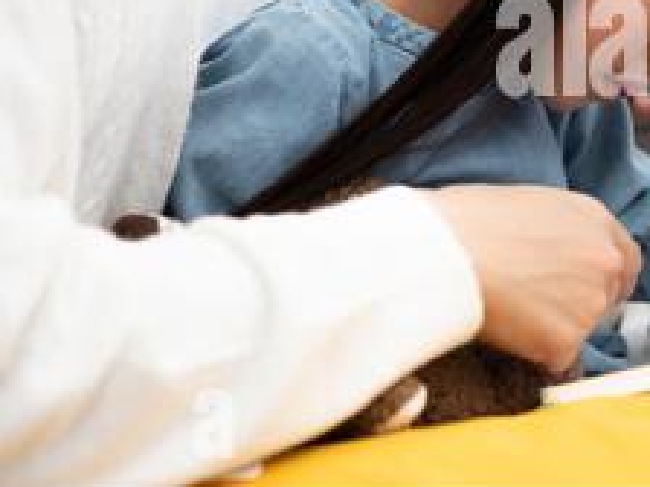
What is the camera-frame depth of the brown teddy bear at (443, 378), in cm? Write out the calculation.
Edges: (112, 223), (544, 391)
Physical size across the line of sight ≈ 18.5 cm
Size in the image = √((544 − 112)² + (391 − 223)²) = 464 px
Focal length ≈ 3330 px
Distance = focal length × physical size / size in the image = 3330 × 18.5 / 464 = 132.8 cm
